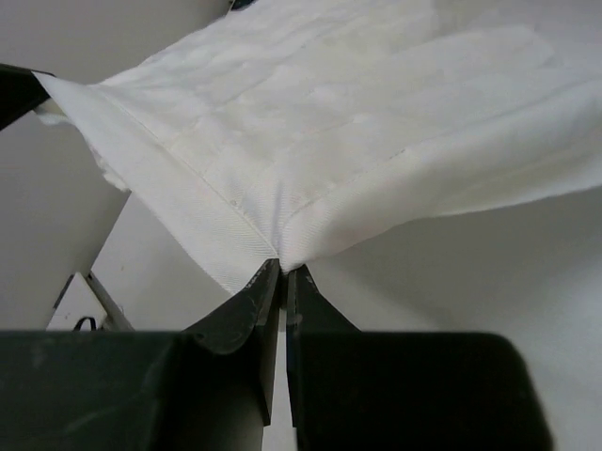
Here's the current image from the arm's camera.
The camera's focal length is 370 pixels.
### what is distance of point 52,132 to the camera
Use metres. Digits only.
0.677

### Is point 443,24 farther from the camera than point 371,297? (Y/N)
N.

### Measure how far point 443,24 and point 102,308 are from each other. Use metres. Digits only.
0.740

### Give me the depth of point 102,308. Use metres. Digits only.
0.726

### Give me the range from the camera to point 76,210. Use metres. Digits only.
0.766

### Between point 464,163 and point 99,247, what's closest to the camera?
point 464,163

